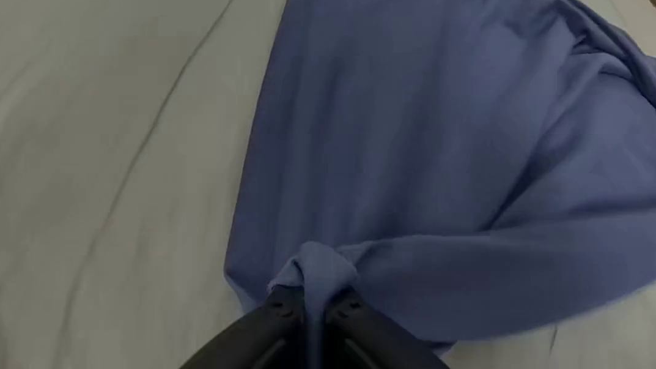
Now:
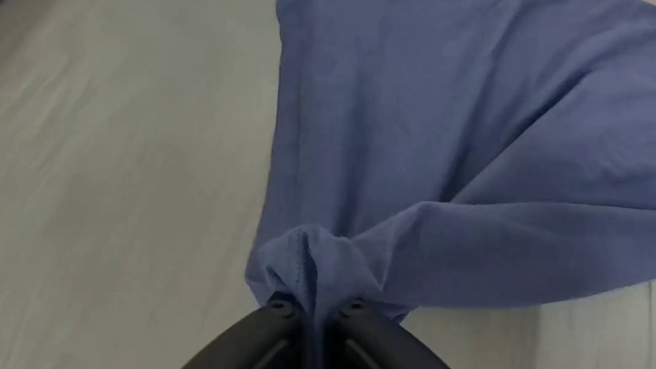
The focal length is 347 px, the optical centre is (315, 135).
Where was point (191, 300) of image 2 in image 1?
[163, 16]
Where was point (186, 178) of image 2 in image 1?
out of view
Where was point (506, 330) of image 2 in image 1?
[413, 68]
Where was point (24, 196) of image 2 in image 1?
out of view
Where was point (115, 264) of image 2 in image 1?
[108, 1]
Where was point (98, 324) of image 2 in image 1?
[80, 34]
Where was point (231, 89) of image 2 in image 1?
out of view
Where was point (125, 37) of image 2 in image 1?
out of view
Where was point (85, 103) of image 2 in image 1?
out of view
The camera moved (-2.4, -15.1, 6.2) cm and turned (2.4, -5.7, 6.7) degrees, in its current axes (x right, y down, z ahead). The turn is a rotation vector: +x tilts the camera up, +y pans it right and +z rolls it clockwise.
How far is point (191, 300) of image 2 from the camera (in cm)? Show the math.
Match in image 1: (163, 16)
Lens distortion: too large to triangulate
Estimated depth: about 16.8 cm
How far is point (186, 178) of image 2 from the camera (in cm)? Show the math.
Match in image 1: out of view, so can't triangulate
Estimated depth: about 21.2 cm
